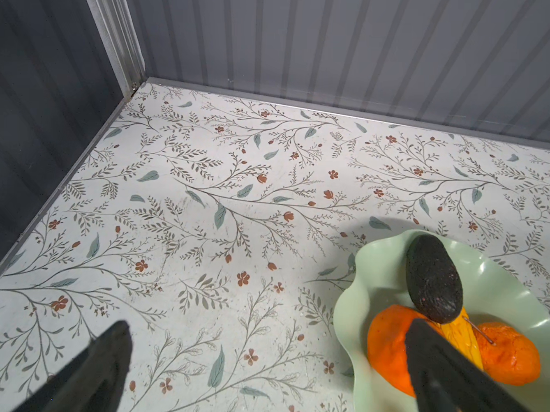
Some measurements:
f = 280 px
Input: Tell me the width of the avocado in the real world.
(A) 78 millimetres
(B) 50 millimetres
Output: B
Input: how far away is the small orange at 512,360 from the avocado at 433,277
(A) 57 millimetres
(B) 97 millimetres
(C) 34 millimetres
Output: B
